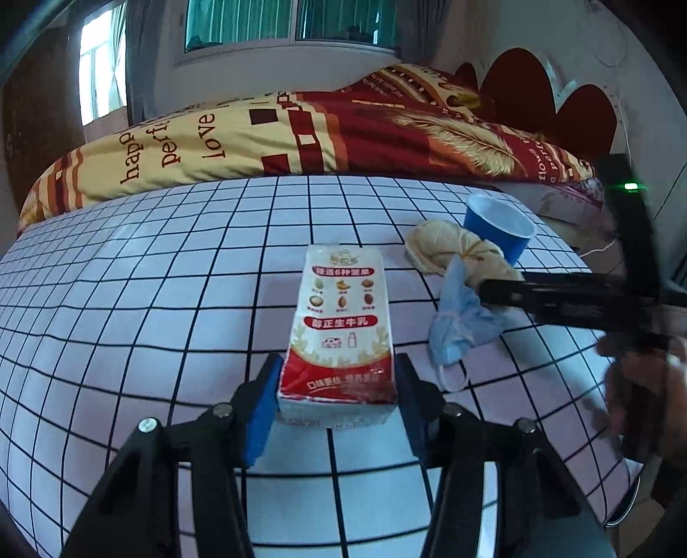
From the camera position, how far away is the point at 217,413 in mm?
72

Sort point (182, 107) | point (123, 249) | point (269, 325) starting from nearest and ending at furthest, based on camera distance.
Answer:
point (269, 325)
point (123, 249)
point (182, 107)

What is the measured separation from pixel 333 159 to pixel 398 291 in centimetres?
30.2

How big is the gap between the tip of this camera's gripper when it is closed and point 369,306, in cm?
3.4

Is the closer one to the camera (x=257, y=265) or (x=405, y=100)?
(x=257, y=265)

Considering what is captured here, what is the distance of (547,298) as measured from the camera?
11.4 cm

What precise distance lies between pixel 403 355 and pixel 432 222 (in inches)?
6.07

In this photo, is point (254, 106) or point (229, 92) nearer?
point (254, 106)

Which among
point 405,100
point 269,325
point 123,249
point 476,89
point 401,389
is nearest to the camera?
point 401,389

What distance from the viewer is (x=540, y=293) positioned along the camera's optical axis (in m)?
0.12

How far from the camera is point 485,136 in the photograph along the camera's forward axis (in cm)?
44.7

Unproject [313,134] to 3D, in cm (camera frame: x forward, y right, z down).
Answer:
(38.2, -3.8, -26.6)

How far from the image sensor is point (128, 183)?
1.120ft

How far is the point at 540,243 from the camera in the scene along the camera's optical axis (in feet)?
0.94

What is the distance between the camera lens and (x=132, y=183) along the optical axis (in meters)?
0.34

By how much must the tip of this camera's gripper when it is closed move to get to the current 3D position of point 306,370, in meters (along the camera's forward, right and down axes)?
(-0.019, -0.013, -0.001)

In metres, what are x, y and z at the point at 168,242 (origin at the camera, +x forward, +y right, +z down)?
(0.239, -0.182, -0.054)

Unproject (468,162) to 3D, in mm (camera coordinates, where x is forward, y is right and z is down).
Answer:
(426, 263, -257)

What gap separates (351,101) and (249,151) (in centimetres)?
50.6

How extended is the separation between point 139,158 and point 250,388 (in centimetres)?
50.9

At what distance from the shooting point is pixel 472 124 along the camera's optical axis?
0.47 meters

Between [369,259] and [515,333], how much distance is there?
0.14 meters

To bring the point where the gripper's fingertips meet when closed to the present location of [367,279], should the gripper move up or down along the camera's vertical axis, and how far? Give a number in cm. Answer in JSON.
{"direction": "up", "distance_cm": 4.2}

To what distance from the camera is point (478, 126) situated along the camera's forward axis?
18.26 inches

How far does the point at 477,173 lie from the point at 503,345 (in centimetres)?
42.7

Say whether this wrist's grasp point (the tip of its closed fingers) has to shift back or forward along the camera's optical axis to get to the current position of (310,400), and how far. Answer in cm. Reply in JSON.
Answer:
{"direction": "back", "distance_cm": 3.1}

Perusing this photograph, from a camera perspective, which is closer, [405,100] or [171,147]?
[171,147]
